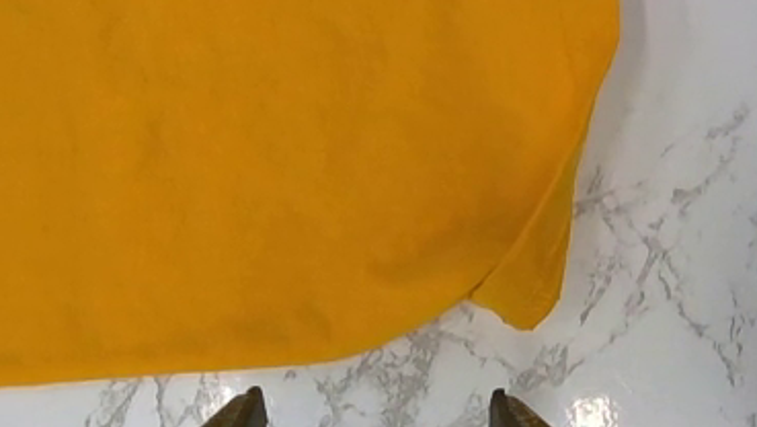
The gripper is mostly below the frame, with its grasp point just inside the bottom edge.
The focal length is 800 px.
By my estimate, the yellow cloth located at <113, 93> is 303 mm from the camera.
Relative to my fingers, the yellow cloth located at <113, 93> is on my left.
